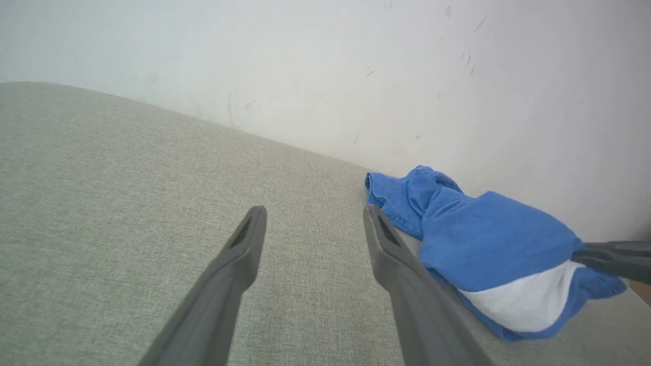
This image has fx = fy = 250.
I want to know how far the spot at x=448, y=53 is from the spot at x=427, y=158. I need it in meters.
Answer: 0.22 m
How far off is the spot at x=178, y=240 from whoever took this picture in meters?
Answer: 0.18 m
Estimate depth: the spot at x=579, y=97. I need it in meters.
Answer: 0.49 m
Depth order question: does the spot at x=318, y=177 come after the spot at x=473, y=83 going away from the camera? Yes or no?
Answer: no
